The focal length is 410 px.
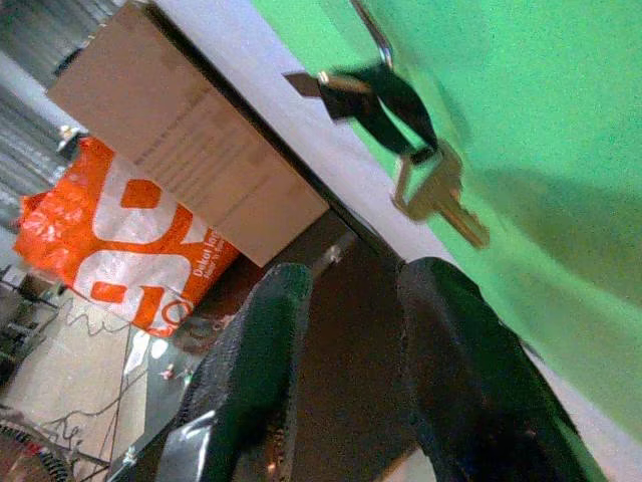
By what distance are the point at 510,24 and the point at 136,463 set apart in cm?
72.6

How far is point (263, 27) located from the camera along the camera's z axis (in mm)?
173

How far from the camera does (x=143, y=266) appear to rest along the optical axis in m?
0.700

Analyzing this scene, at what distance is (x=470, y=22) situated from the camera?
66 mm

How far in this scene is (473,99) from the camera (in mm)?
79

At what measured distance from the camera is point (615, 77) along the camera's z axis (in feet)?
0.178

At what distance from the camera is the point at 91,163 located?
63.0cm

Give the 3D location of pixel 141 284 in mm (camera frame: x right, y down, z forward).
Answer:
(-313, 84, 710)

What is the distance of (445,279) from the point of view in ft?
0.279

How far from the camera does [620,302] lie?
0.313 feet

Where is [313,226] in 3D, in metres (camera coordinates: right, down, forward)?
(-0.012, -0.016, 0.646)

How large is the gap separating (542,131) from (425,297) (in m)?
0.038

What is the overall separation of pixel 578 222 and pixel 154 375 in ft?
2.533

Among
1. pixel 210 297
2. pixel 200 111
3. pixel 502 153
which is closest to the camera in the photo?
pixel 502 153

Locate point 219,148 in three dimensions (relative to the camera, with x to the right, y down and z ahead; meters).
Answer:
(-0.144, -0.125, 0.573)

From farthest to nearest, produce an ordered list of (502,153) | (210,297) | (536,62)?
(210,297)
(502,153)
(536,62)

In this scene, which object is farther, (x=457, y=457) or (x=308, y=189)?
(x=308, y=189)

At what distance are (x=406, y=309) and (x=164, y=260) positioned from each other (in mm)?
677

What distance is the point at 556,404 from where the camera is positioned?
0.209 feet

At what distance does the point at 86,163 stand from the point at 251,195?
0.868 ft

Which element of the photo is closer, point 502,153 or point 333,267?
point 502,153

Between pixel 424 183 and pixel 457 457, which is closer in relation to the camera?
pixel 457 457

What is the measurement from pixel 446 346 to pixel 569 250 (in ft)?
0.158
